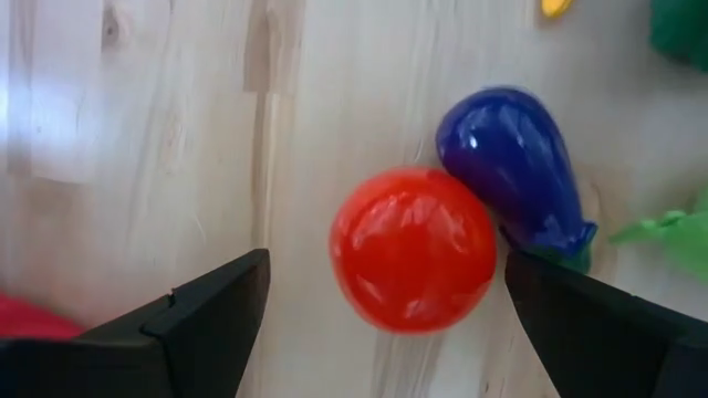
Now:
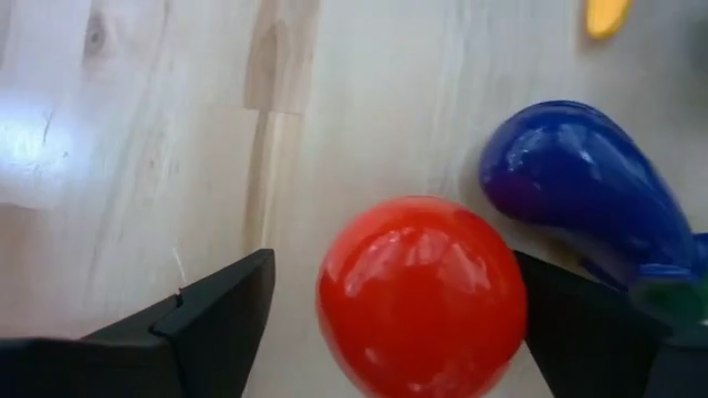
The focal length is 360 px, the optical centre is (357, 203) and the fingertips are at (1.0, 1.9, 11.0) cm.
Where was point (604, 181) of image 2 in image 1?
[527, 159]
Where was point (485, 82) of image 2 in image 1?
[451, 61]
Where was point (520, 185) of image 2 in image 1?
[468, 156]
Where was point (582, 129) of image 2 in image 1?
[515, 111]
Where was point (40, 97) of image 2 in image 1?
[70, 86]
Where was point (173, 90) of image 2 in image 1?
[182, 75]
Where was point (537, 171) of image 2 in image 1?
[480, 146]
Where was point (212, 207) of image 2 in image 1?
[224, 178]
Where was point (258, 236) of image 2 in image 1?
[263, 201]
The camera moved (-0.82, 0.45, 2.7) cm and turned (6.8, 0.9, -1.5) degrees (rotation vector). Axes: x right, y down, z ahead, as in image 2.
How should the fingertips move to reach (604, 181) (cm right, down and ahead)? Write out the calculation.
In image 1: (527, 159)
Lens distortion: small
Without the rotation = (527, 159) rotated by (-6.8, -0.9, 1.5) degrees = (520, 206)
Parallax in x = 520 − 604 = -84 px
Pixels from centre = 520 − 357 = 163 px
Depth = (focal length × move right − pixels from centre × move ahead) ÷ parallax = (360 × (-0.82) − 163 × 2.7) ÷ (-84) = (-295.2 − 440.1) ÷ (-84) = -735.3 ÷ (-84) = 8.8 cm
Right of the camera = (x − centre x) × depth ÷ focal length = (604 − 357) × 8.8 ÷ 360 = 6.0 cm
Down from the camera = (y − centre y) × depth ÷ focal length = (181 − 203) × 8.8 ÷ 360 = -0.5 cm
From the fingertips = (right, down, depth) − fingertips = (6.0, -0.5, 8.8) − (1.0, 1.9, 11.0) = (5.0, -2.4, -2.2) cm
Between the fingers? no
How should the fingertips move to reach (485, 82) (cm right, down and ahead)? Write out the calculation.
In image 1: (451, 61)
Lens distortion: small
Without the rotation = (451, 61) rotated by (-6.8, -0.9, 1.5) degrees = (445, 111)
Parallax in x = 445 − 485 = -40 px
Pixels from centre = 445 − 357 = 88 px
Depth = (focal length × move right − pixels from centre × move ahead) ÷ parallax = (360 × (-0.82) − 88 × 2.7) ÷ (-40) = (-295.2 − 237.6) ÷ (-40) = -532.8 ÷ (-40) = 13.3 cm
Right of the camera = (x − centre x) × depth ÷ focal length = (485 − 357) × 13.3 ÷ 360 = 4.7 cm
Down from the camera = (y − centre y) × depth ÷ focal length = (82 − 203) × 13.3 ÷ 360 = -4.5 cm
From the fingertips = (right, down, depth) − fingertips = (4.7, -4.5, 13.3) − (1.0, 1.9, 11.0) = (3.7, -6.4, 2.3) cm
Between the fingers? no
